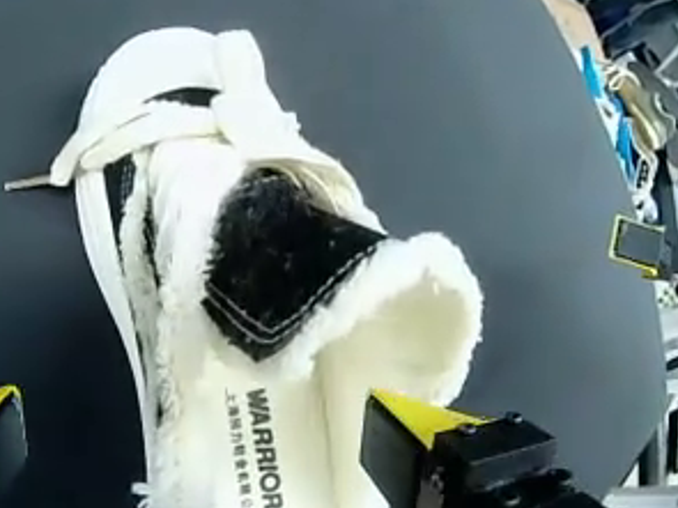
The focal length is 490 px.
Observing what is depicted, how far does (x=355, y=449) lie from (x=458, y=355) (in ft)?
0.212

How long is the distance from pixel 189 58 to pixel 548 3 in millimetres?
1433

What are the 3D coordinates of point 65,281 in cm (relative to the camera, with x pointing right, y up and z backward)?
(-10.8, -1.2, -17.2)

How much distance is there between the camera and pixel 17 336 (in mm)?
156

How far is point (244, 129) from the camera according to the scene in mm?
138

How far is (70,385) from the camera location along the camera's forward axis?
0.536 feet

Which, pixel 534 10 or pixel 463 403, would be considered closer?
pixel 463 403

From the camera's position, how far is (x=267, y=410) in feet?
0.608

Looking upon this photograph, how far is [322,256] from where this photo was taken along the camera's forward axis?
0.093m

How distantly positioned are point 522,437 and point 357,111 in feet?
0.780

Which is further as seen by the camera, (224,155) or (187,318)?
(224,155)

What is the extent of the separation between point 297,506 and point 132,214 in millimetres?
131

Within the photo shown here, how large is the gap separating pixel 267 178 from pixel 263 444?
0.111 meters

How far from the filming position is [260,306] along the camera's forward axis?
0.315 feet

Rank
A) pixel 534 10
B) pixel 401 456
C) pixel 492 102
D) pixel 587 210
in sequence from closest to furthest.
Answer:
pixel 401 456
pixel 492 102
pixel 587 210
pixel 534 10

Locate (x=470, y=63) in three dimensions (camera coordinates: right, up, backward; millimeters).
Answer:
(121, 157, -388)

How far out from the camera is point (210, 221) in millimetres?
113

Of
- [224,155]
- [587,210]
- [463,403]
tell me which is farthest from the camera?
[587,210]

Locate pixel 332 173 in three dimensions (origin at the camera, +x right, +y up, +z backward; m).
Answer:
(-0.002, 0.024, -0.147)

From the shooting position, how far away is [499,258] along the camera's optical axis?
330 mm

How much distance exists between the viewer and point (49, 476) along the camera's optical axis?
0.149 metres

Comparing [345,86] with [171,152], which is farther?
[345,86]

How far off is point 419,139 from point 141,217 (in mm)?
220
